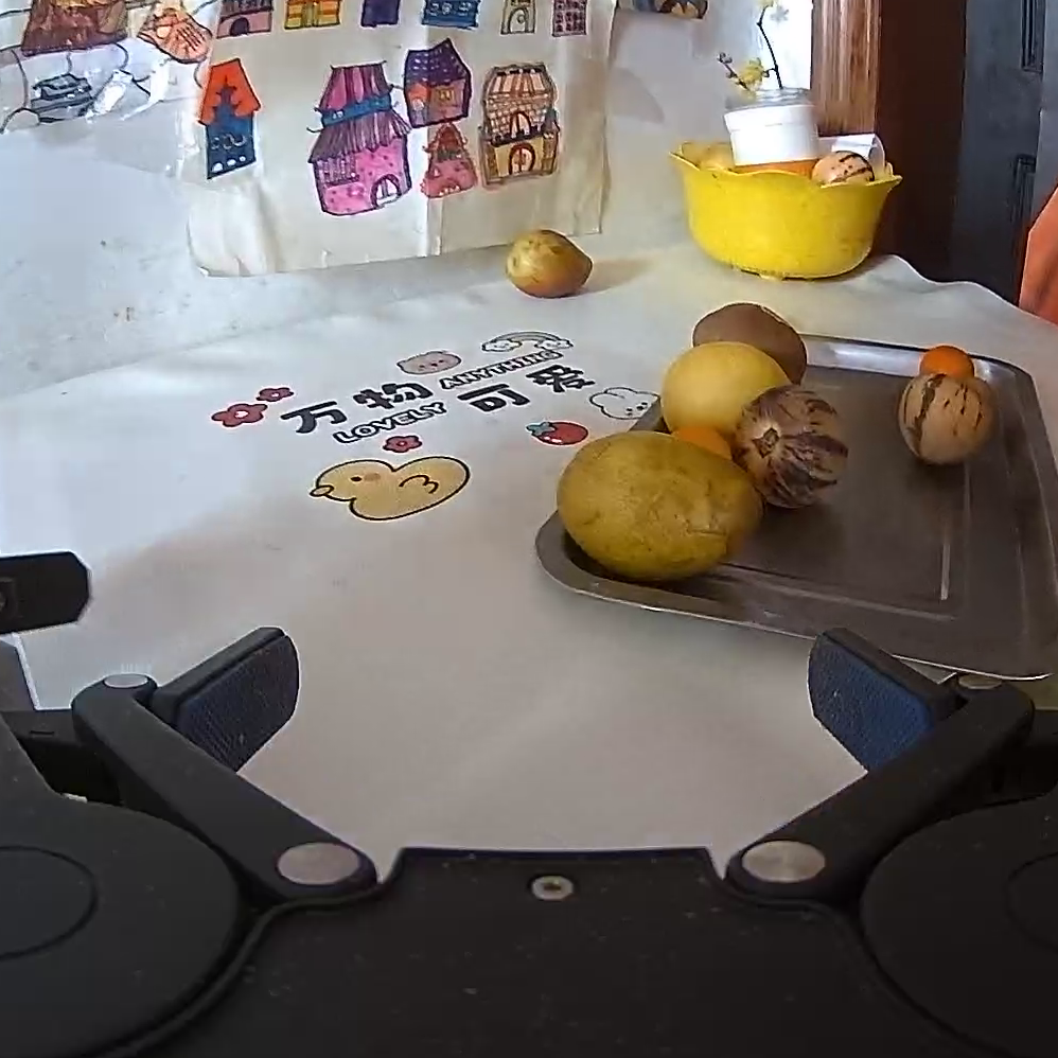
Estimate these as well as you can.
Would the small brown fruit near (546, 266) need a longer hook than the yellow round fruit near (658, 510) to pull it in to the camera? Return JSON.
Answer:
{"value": "yes"}
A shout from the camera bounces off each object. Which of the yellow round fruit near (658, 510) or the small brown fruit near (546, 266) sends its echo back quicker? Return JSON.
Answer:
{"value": "the yellow round fruit"}
